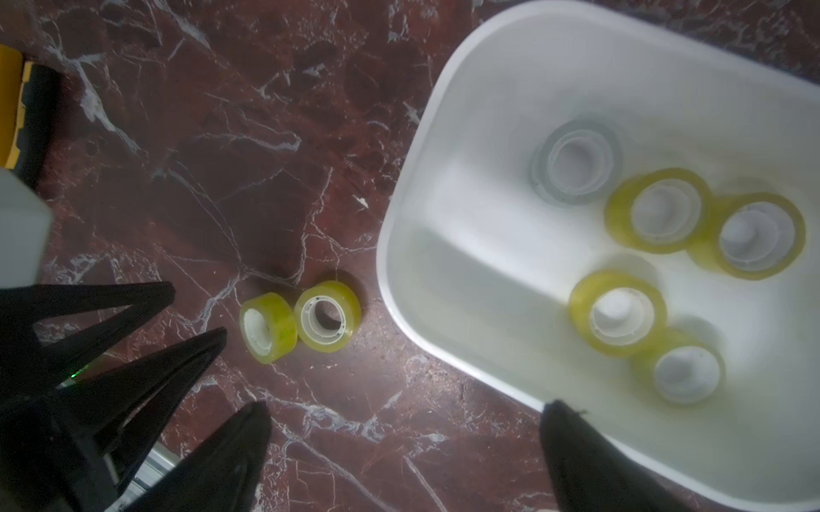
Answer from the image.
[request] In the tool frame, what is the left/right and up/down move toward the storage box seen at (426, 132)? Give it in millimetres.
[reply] 10 mm right, 73 mm up.
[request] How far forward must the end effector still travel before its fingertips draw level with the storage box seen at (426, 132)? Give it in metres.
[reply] 0.086 m.
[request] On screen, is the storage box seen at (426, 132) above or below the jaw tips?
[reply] Above.
